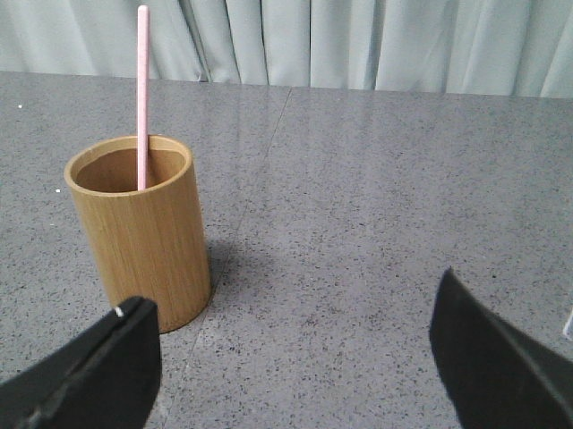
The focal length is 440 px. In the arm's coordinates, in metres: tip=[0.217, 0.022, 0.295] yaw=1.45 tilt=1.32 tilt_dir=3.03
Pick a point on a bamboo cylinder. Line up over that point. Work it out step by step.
Bamboo cylinder: pixel (146, 239)
Spot straight below the gripper: below the image
Gap right in the image ≈ -0.097 m
Gap up in the image ≈ 0.146 m
Image right, in the arm's axes = (cos(yaw), sin(yaw)) = (cos(1.45), sin(1.45)) = (0.121, 0.993)
Image up, in the arm's axes = (-sin(yaw), cos(yaw)) = (-0.993, 0.121)
Move = gap right · image right + gap up · image up = -0.097 · (0.121, 0.993) + 0.146 · (-0.993, 0.121) = (-0.157, -0.079) m
New position = tip + move = (0.217, 0.022) + (-0.157, -0.079) = (0.060, -0.057) m
Length of the move = √((-0.157)² + (-0.079)²) = 0.176 m
Lined up to begin with (within 0.02 m)? 0.176 ≥ 0.02, so no
